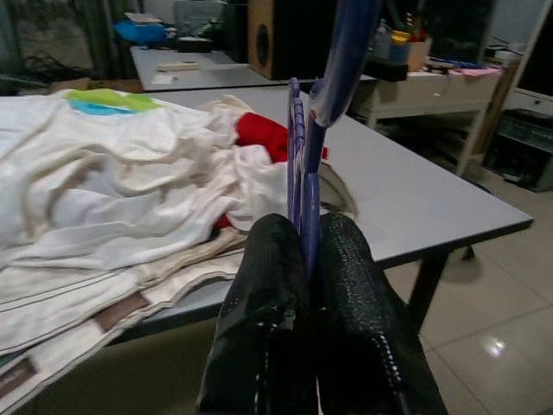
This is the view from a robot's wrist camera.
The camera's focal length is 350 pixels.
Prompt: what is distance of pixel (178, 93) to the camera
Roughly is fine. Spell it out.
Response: Eighty-seven centimetres

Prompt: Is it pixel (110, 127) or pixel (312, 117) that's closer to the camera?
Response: Pixel (312, 117)

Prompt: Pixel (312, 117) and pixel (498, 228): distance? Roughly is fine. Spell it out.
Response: Forty-five centimetres

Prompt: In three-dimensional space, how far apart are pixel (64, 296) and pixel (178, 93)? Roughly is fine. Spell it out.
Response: Sixty-nine centimetres

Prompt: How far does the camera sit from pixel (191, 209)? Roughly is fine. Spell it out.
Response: Thirty-three centimetres

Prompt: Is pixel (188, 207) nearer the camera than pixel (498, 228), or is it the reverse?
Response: Pixel (188, 207)

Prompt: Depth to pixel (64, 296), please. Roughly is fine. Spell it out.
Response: Twenty-seven centimetres

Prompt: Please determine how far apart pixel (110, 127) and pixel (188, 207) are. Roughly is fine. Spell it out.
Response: Fourteen centimetres

